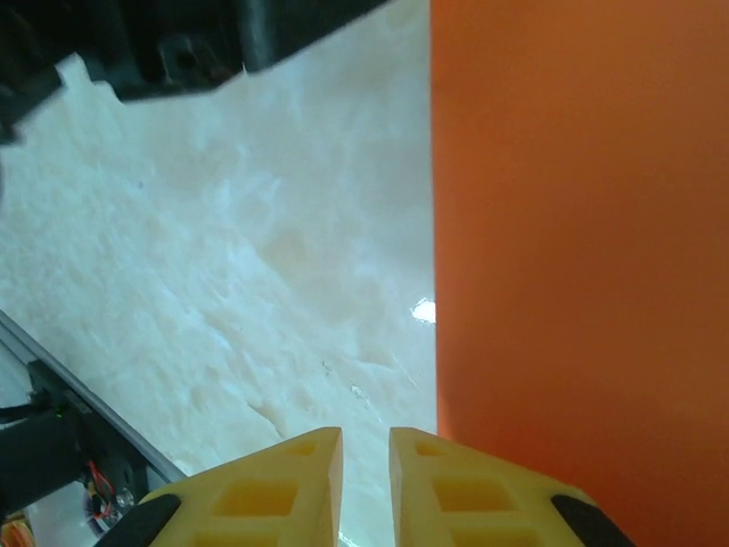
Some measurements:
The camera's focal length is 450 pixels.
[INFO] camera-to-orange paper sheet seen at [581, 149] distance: 96 millimetres
